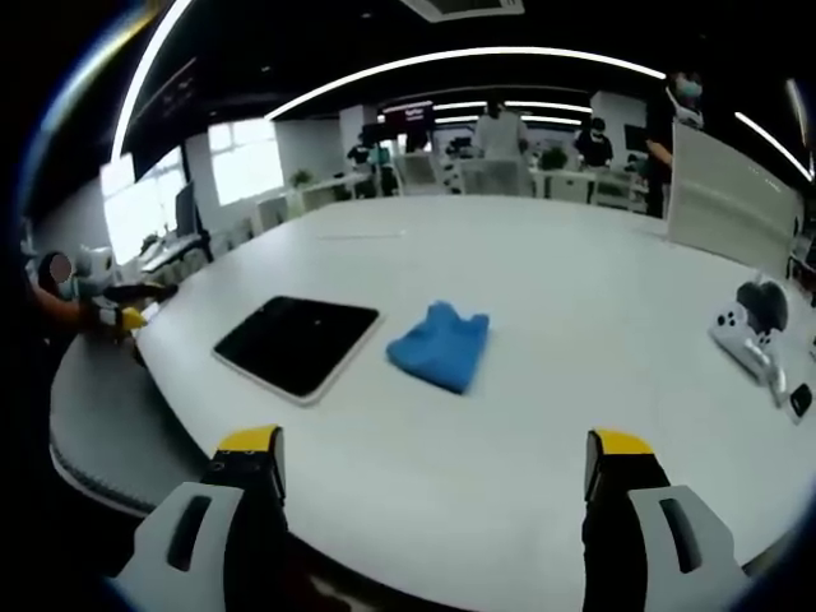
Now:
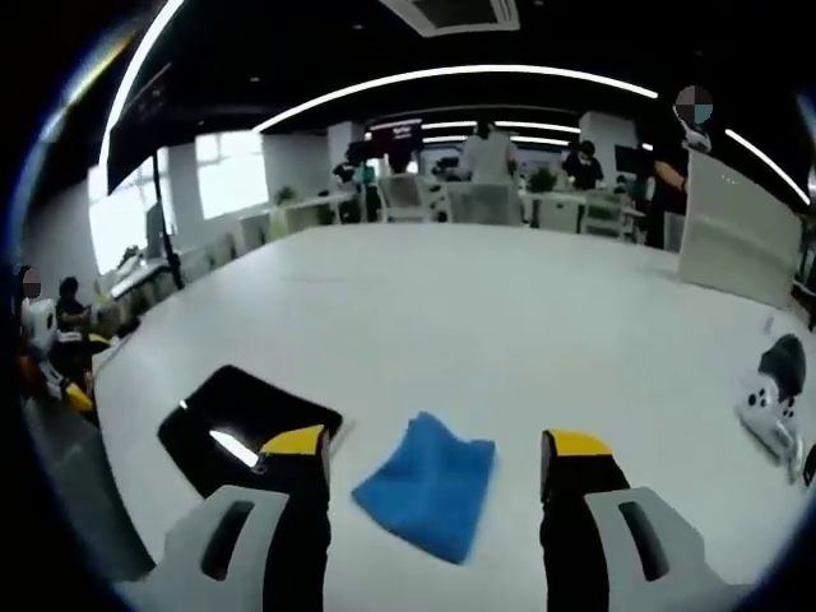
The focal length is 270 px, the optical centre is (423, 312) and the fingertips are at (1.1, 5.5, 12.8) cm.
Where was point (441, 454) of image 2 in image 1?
[450, 326]
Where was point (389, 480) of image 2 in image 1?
[413, 340]
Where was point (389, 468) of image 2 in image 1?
[413, 332]
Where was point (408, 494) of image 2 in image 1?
[426, 348]
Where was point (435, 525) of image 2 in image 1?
[444, 366]
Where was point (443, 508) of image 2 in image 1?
[450, 354]
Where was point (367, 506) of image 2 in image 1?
[396, 357]
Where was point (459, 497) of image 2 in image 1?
[463, 349]
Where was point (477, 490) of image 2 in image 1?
[476, 346]
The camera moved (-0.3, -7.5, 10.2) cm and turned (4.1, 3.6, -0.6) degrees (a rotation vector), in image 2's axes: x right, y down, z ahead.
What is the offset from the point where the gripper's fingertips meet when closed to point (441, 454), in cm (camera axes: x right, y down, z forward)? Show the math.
Match in image 1: (450, 326)
Lens distortion: too large to triangulate
Depth ≈ 18.7 cm
Right of the camera ≈ 1.4 cm
Down from the camera ≈ 11.0 cm
From the fingertips = (right, down, depth) - fingertips = (1.4, 11.0, 18.7) - (1.1, 5.5, 12.8) = (0.3, 5.5, 5.9) cm
Between the fingers? no
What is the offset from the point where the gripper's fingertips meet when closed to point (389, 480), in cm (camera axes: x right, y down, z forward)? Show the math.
Match in image 1: (413, 340)
Lens distortion: too large to triangulate
Depth ≈ 17.3 cm
Right of the camera ≈ -2.5 cm
Down from the camera ≈ 12.6 cm
From the fingertips = (right, down, depth) - fingertips = (-2.5, 12.6, 17.3) - (1.1, 5.5, 12.8) = (-3.6, 7.1, 4.5) cm
Between the fingers? no
